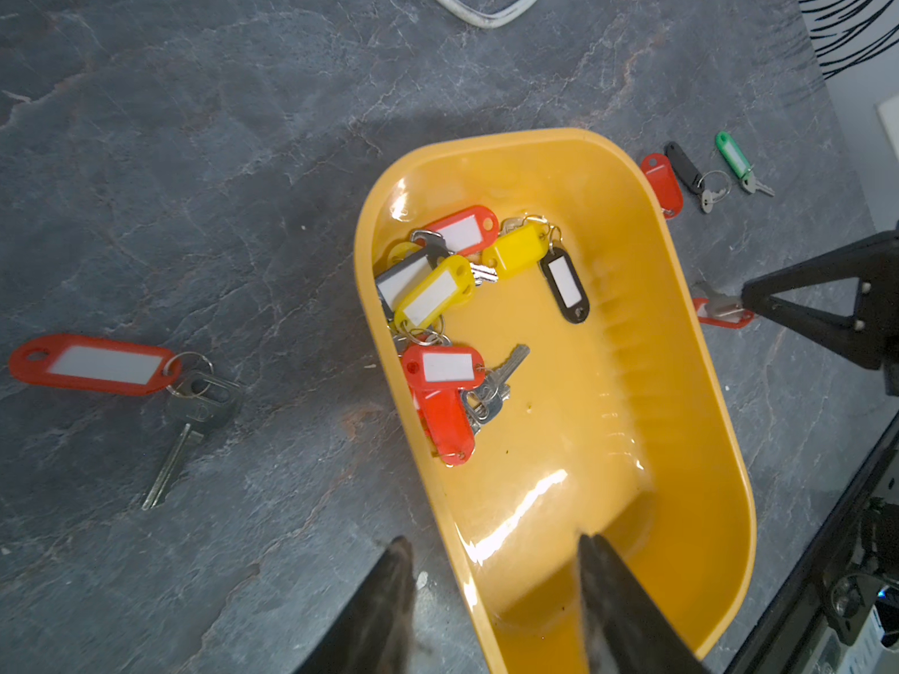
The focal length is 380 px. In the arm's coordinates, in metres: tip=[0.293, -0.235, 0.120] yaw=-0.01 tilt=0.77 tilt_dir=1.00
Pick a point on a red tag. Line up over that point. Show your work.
Red tag: at (92, 364)
Going straight down, the gripper lands at: (436, 506)
Offset right in the picture: about -0.115 m
Offset up in the picture: about 0.049 m
Picture right, in the arm's axes = (cos(yaw), sin(yaw)) = (cos(-0.01), sin(-0.01)) = (1.000, -0.010)
Picture up, in the arm's axes = (-sin(yaw), cos(yaw)) = (0.010, 1.000)
Move = offset right * picture right + offset up * picture up = -0.115 * (1.000, -0.010) + 0.049 * (0.010, 1.000) = (-0.115, 0.050) m
Target = tip + move = (0.293, -0.235) + (-0.115, 0.050) = (0.178, -0.185) m
Length of the move = sqrt((-0.115)^2 + 0.050^2) = 0.125 m
Lined up to begin with (within 0.02 m)? 0.125 >= 0.02, so no
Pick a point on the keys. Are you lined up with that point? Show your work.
Keys: at (434, 294)
Going straight down, the gripper lands at: (436, 506)
Offset right in the picture: about 0.013 m
Offset up in the picture: about 0.084 m
Picture right, in the arm's axes = (cos(yaw), sin(yaw)) = (cos(-0.01), sin(-0.01)) = (1.000, -0.010)
Picture up, in the arm's axes = (-sin(yaw), cos(yaw)) = (0.010, 1.000)
Move = offset right * picture right + offset up * picture up = 0.013 * (1.000, -0.010) + 0.084 * (0.010, 1.000) = (0.014, 0.084) m
Target = tip + move = (0.293, -0.235) + (0.014, 0.084) = (0.307, -0.151) m
Length of the move = sqrt(0.014^2 + 0.084^2) = 0.085 m
Lined up (within 0.02 m)? 0.085 >= 0.02, so no
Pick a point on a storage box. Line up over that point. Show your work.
Storage box: at (694, 464)
Going straight down, the gripper lands at: (436, 506)
Offset right in the picture: about 0.169 m
Offset up in the picture: about -0.001 m
Picture right, in the arm's axes = (cos(yaw), sin(yaw)) = (cos(-0.01), sin(-0.01)) = (1.000, -0.010)
Picture up, in the arm's axes = (-sin(yaw), cos(yaw)) = (0.010, 1.000)
Move = offset right * picture right + offset up * picture up = 0.169 * (1.000, -0.010) + (-0.001) * (0.010, 1.000) = (0.169, -0.003) m
Target = tip + move = (0.293, -0.235) + (0.169, -0.003) = (0.462, -0.238) m
Length of the move = sqrt(0.169^2 + (-0.003)^2) = 0.169 m
Lined up to begin with (within 0.02 m)? 0.169 >= 0.02, so no
